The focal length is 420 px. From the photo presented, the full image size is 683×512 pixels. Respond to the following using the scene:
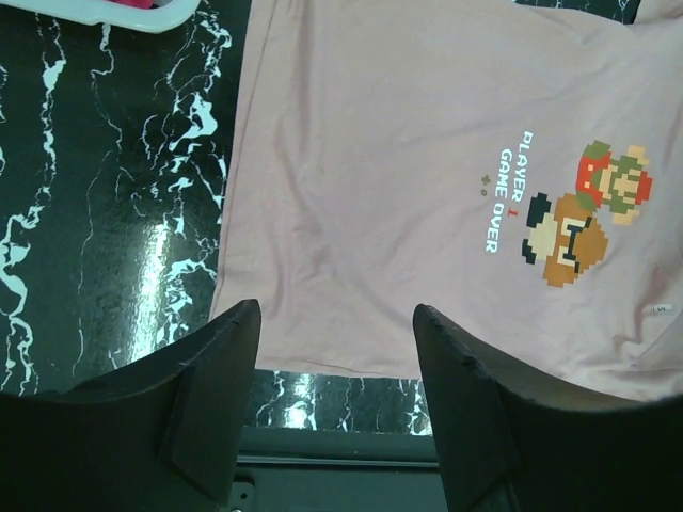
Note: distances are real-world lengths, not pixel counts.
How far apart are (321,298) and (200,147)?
0.185m

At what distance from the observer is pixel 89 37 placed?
0.359 meters

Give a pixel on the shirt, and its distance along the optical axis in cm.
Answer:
(406, 160), 43.2 cm

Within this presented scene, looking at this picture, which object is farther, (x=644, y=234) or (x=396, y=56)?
(x=644, y=234)

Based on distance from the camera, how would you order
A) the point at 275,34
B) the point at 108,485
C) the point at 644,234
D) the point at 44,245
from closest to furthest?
the point at 108,485 < the point at 44,245 < the point at 275,34 < the point at 644,234

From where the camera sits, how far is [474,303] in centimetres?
46.4

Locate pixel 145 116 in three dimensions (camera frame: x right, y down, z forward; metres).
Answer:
(-0.179, -0.130, 0.375)

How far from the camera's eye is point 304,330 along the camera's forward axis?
41.9cm

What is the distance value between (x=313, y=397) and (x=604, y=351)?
361 millimetres

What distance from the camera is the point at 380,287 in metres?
0.436

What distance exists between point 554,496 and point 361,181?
1.246 feet

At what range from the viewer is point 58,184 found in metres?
0.362

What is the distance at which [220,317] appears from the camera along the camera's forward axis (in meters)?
0.125

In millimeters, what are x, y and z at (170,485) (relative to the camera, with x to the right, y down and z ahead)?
(-32, 42, 76)

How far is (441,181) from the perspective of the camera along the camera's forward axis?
17.44 inches

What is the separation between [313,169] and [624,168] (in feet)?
1.240

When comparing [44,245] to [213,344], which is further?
[44,245]

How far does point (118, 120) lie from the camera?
0.370m
